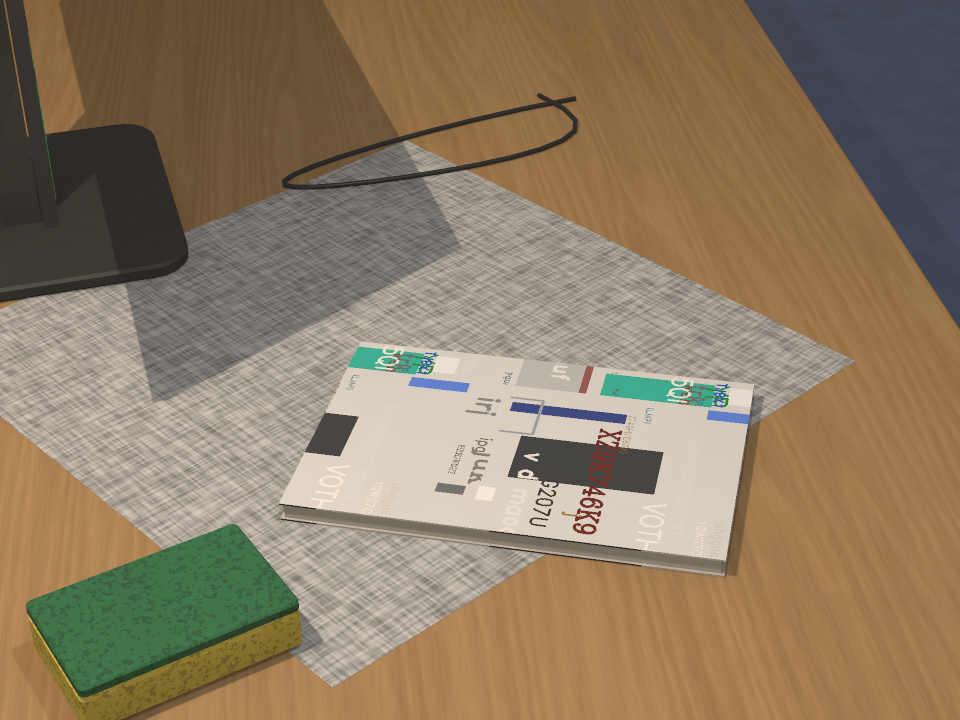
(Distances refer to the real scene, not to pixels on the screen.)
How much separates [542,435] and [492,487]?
5.4cm

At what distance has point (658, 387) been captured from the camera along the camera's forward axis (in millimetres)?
1020

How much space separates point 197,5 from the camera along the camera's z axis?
1538mm

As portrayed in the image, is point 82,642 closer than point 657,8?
Yes

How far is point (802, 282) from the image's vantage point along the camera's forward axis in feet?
3.73

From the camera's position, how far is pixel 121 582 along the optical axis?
858 mm

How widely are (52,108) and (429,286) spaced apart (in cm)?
40.5

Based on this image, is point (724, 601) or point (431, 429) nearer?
point (724, 601)

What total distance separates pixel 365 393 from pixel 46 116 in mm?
478

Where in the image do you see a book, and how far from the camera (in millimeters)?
[529,457], 966 millimeters

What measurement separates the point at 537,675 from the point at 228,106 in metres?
0.67

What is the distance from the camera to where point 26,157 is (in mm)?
1170

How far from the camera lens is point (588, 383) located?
102.4 cm

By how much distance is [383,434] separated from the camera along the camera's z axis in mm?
986

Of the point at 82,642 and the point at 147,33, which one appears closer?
the point at 82,642

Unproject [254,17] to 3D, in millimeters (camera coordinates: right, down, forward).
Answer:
(-193, -293, 1514)

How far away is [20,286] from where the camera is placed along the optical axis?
112.9 cm

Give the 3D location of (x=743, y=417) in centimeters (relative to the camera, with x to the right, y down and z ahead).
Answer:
(14.8, 3.2, 99.4)
